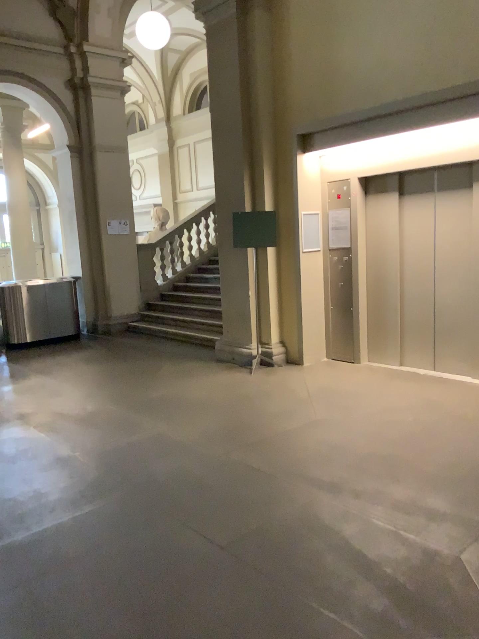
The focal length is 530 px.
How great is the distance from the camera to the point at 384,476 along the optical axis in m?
3.27

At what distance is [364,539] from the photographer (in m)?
2.62

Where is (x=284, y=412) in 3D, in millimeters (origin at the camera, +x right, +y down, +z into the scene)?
(398, 860, 4582)

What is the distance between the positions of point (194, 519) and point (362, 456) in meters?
1.29

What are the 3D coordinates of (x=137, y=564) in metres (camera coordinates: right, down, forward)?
(-0.48, 1.19, 2.51)

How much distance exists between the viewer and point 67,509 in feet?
10.1

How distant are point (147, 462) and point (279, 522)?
1.21m

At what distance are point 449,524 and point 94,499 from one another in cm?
199

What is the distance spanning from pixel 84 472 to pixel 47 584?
1194 mm

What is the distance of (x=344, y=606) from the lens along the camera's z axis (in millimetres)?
2160

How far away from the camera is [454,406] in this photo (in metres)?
4.46

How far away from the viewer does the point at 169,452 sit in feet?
12.6

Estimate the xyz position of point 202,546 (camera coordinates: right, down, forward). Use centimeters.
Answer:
(-18, 116, 263)

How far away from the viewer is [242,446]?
12.7ft

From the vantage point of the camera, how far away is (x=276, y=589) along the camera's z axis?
7.50ft

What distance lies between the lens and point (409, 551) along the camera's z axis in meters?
2.49
